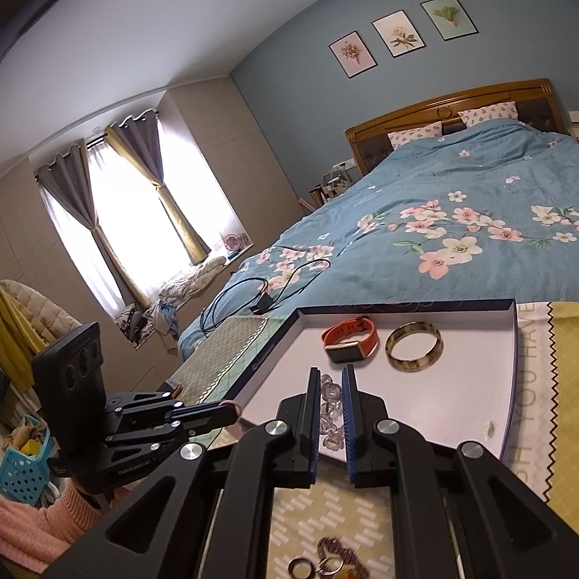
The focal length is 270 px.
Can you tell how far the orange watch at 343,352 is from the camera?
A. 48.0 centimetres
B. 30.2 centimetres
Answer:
B
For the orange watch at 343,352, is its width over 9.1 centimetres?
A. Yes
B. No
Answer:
B
